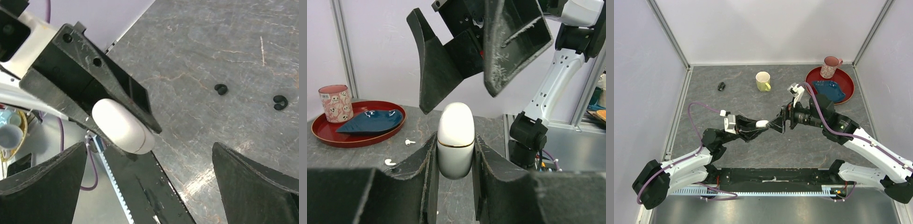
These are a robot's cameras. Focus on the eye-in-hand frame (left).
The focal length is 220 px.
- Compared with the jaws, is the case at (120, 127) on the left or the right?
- Left
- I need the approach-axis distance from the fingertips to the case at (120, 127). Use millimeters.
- ~18 millimeters
